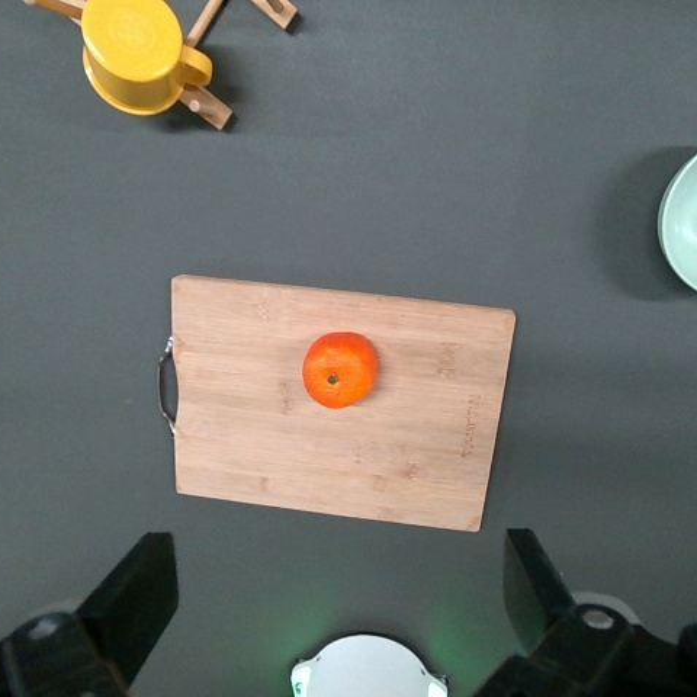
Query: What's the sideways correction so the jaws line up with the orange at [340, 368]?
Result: Left: 2.3 centimetres
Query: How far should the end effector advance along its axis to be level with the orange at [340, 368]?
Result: About 33.5 centimetres
